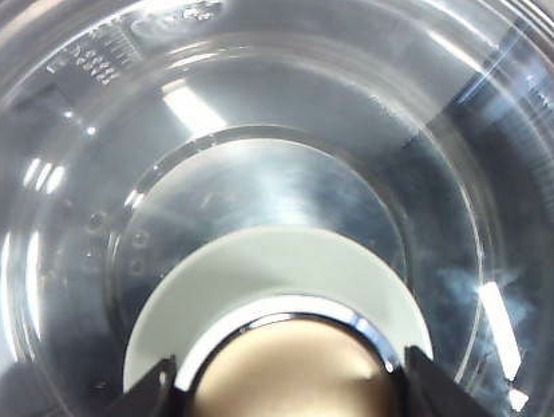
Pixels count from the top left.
- How far away from the viewer does pixel [368, 397] sit? A rough figure will do. Say it as you would aloud.
- eleven centimetres
- How far away from the viewer does pixel [119, 322] sit? A rough figure will do. Say it as you would aloud.
- twenty-eight centimetres
- How far away from the viewer does pixel [414, 24] sit? A rough figure will do. Say it as you would aloud.
- nineteen centimetres
- How far away from the viewer does pixel [395, 372] sit? A rough figure will do. Say it as you would aloud.
- twelve centimetres
- How far away from the viewer does pixel [308, 126] sit? A rough figure will do. Say it as you would aloud.
- twenty-eight centimetres
